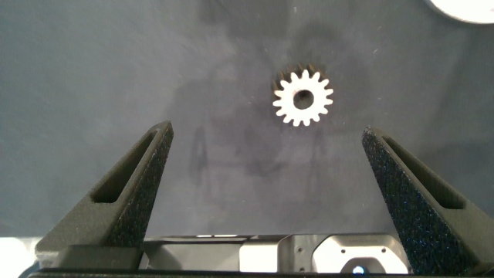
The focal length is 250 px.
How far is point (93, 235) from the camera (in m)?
0.064
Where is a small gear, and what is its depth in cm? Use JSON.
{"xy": [304, 93], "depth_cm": 18.3}
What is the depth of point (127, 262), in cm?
5.8
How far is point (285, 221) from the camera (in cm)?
27.5
